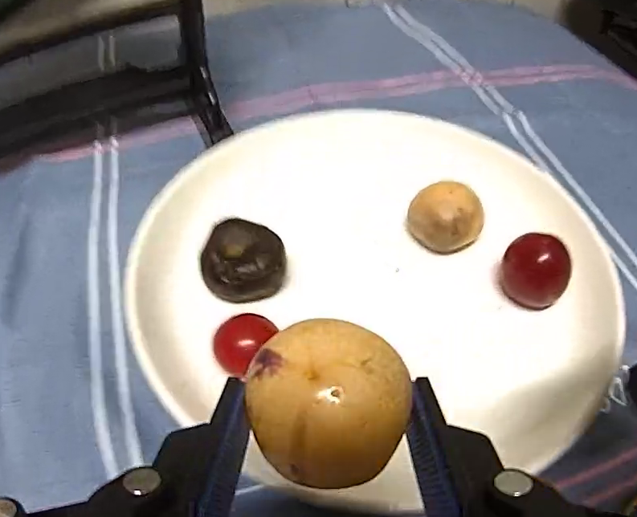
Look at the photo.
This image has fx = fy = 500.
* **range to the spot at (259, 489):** 193 mm
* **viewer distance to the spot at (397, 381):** 109 mm
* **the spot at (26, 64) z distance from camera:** 451 mm
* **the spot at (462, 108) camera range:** 365 mm
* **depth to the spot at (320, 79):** 397 mm
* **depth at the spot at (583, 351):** 218 mm
